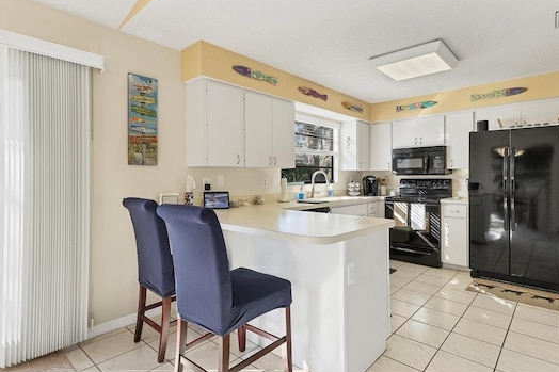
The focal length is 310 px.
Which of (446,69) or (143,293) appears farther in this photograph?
(446,69)

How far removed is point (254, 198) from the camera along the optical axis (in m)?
3.81

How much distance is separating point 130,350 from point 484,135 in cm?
421

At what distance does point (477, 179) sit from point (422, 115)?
4.56ft

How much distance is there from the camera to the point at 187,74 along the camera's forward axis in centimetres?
307

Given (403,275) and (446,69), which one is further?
(403,275)

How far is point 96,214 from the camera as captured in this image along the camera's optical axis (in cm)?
261

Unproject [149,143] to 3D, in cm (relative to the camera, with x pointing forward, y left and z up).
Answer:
(289, 117, 39)

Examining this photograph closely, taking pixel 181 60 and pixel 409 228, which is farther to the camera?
pixel 409 228

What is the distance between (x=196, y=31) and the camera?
9.01ft

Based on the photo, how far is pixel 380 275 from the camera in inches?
85.8

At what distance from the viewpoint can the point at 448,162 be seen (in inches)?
177

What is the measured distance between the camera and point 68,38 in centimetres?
248

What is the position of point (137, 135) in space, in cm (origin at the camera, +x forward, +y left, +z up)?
(281, 125, 44)

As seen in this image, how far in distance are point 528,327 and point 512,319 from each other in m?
0.16

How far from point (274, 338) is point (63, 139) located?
6.82 feet

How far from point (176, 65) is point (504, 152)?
3.72 m

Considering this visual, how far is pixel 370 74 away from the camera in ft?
12.3

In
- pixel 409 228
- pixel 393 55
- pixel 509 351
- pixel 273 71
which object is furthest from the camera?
pixel 409 228

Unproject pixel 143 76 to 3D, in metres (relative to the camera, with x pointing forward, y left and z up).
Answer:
(2.86, 1.22, 0.99)

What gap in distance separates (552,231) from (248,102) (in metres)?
3.54

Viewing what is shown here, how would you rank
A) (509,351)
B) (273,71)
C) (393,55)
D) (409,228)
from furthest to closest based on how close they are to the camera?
(409,228), (273,71), (393,55), (509,351)

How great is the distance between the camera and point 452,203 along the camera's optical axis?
411 cm
